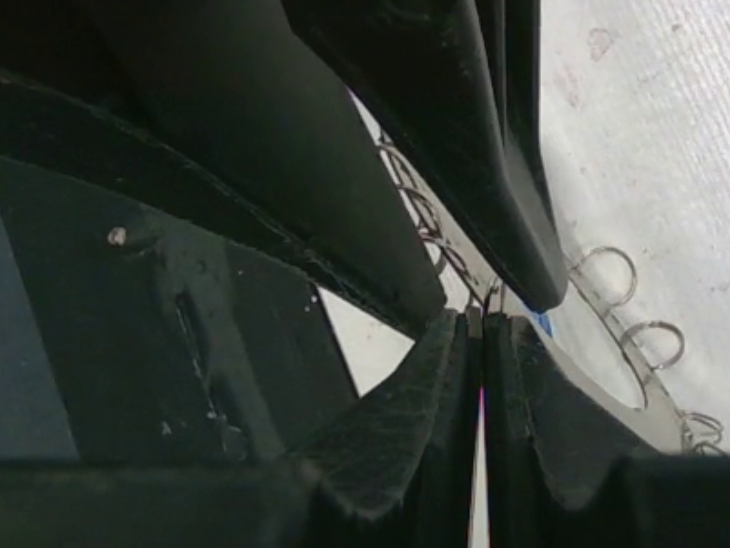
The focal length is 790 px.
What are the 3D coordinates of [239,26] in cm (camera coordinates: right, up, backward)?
(-1.8, 3.6, -11.6)

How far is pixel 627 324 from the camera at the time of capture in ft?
0.94

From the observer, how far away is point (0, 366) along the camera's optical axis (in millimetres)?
396

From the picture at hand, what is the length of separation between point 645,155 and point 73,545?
0.28 m

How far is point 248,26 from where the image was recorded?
11.8cm

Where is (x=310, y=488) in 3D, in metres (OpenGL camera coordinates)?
(-0.002, -0.010, -0.040)

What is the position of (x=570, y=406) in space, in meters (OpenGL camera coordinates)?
(0.025, -0.016, -0.093)

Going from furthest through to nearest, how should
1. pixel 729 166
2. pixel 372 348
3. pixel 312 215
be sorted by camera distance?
pixel 372 348
pixel 729 166
pixel 312 215

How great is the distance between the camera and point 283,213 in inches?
4.64

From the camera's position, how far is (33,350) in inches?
15.30

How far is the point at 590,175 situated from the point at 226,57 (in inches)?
8.19

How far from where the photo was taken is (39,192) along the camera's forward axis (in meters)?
0.39

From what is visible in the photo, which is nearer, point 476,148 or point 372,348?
point 476,148

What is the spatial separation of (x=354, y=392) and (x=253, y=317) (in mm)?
54

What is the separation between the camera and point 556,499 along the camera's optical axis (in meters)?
0.06

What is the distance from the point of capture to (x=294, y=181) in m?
0.12

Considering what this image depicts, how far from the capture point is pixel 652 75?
0.925 feet

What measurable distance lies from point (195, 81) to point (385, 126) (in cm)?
2.4

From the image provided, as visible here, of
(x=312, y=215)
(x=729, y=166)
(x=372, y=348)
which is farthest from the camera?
(x=372, y=348)

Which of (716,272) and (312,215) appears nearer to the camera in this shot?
(312,215)

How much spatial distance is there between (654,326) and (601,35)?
0.11m

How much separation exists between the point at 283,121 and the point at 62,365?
29.5 cm

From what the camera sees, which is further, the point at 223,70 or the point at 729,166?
the point at 729,166
